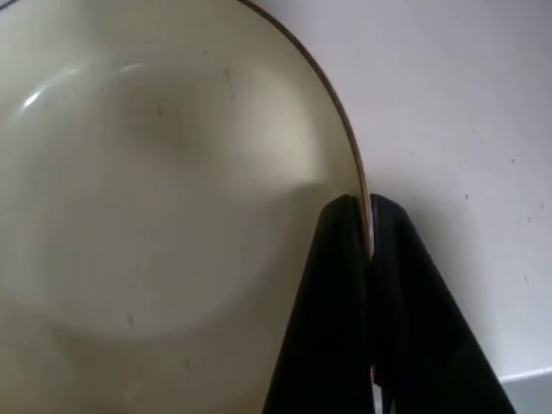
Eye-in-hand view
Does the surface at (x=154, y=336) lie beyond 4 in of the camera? yes
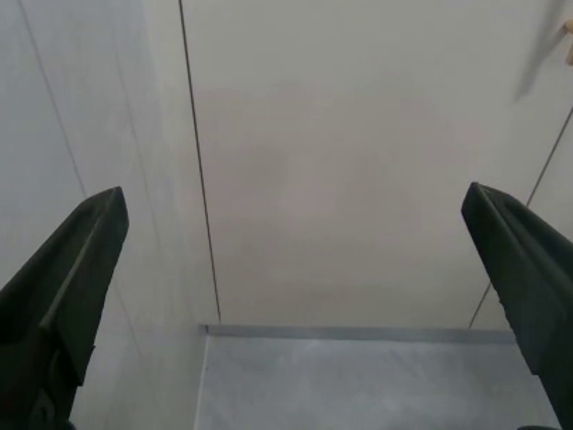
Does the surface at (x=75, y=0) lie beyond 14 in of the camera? no
